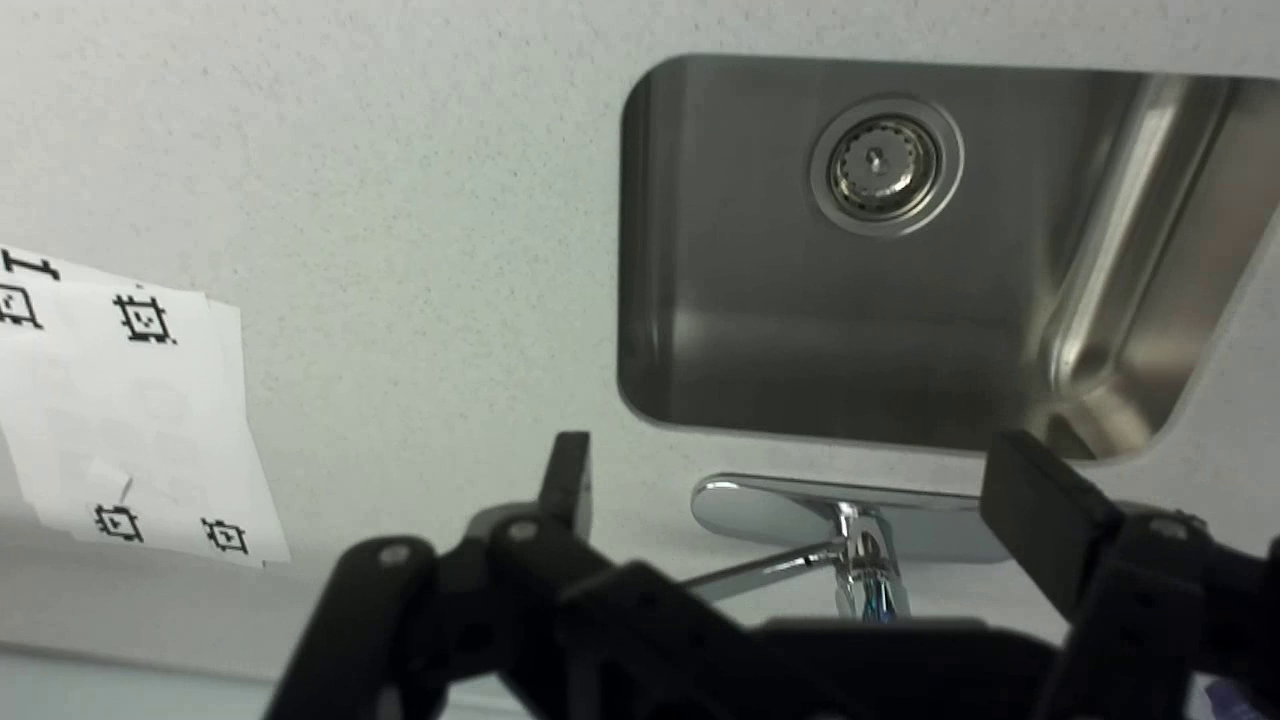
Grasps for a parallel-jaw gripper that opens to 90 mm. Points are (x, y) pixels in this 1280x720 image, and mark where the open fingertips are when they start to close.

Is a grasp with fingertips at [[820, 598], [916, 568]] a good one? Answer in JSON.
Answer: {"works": true}

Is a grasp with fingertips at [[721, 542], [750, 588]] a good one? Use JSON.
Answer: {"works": false, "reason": "off_balance"}

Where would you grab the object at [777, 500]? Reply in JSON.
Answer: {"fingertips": [[827, 597], [908, 567]]}

